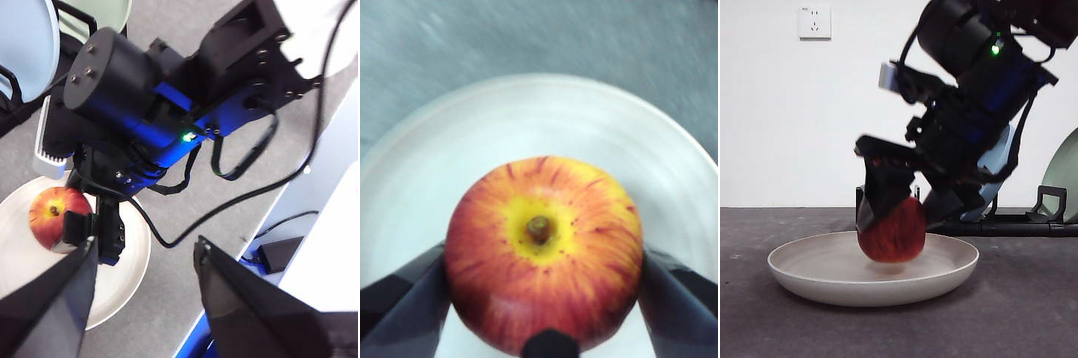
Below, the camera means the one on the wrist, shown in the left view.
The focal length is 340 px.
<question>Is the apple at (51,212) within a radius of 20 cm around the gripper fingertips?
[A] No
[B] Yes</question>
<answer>A</answer>
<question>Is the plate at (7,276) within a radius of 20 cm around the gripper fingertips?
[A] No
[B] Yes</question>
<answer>A</answer>
